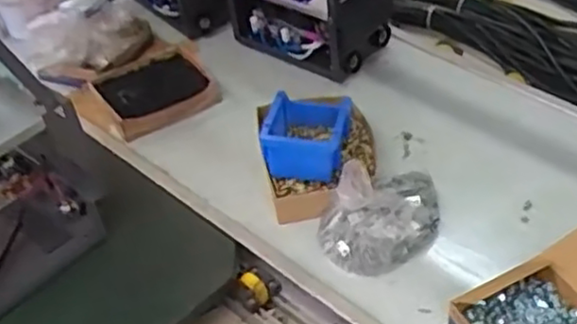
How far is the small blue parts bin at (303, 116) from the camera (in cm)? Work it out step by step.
Opposite edges: (259, 137), (348, 137)
Physical size ≈ 12.4 cm
Apparent size = 348 − 259 = 89 px
Focal length ≈ 700 px
Distance from the camera = focal length × physical size ÷ apparent size = 700 × 12.4 ÷ 89 = 97.5 cm
